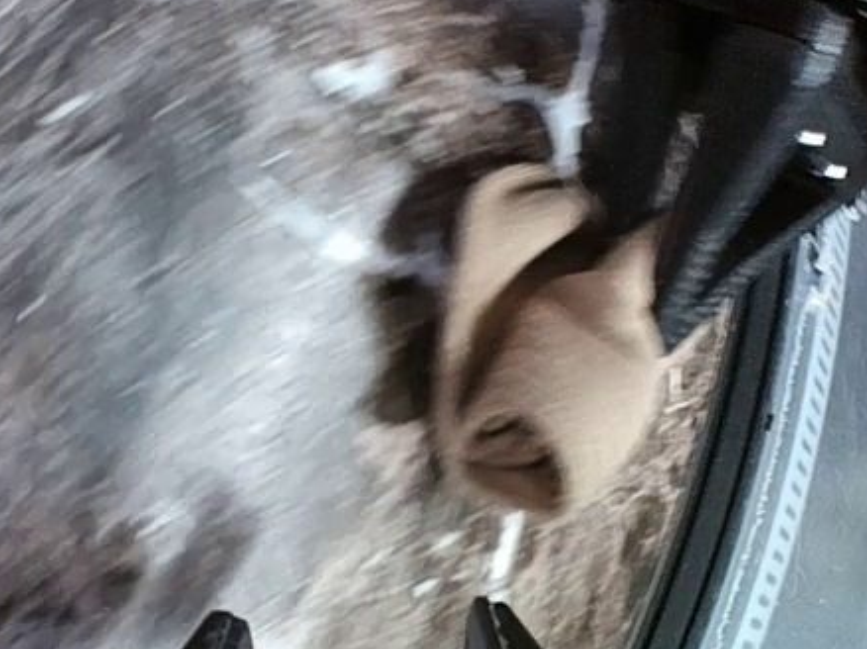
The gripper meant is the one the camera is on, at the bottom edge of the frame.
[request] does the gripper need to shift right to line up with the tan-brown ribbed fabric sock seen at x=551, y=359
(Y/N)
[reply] Y
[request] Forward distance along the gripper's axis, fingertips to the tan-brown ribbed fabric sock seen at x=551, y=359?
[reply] 0.055 m
